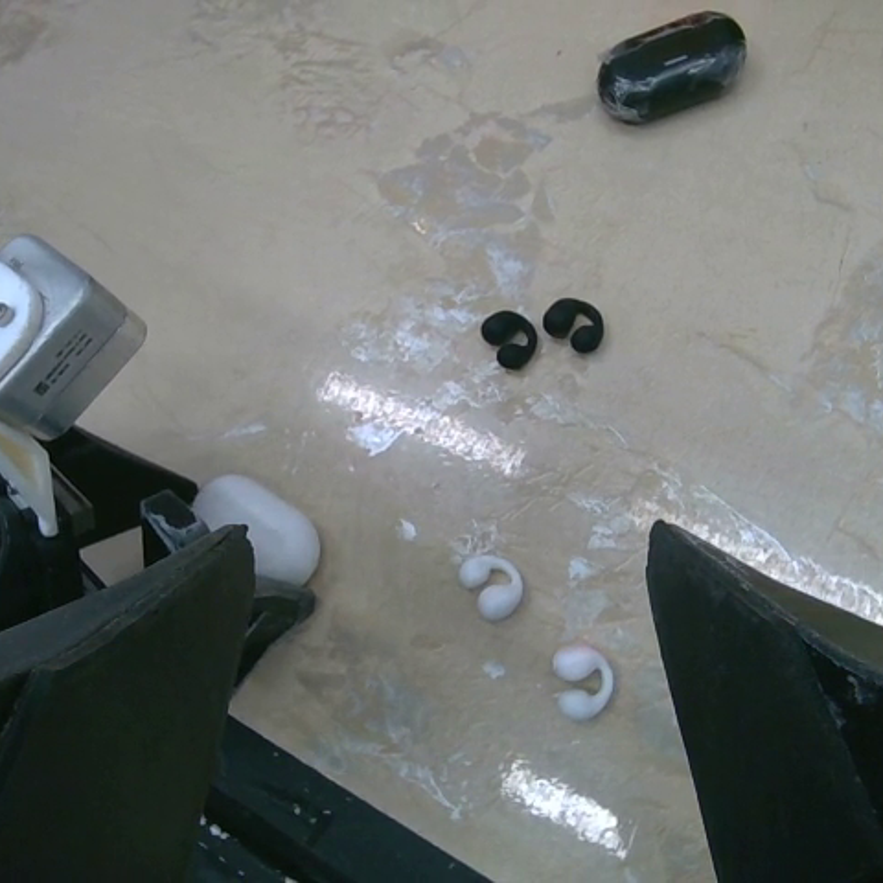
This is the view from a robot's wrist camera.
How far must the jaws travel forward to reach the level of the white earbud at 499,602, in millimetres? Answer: About 57 millimetres.
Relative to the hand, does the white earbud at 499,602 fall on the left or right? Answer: The white earbud at 499,602? right.
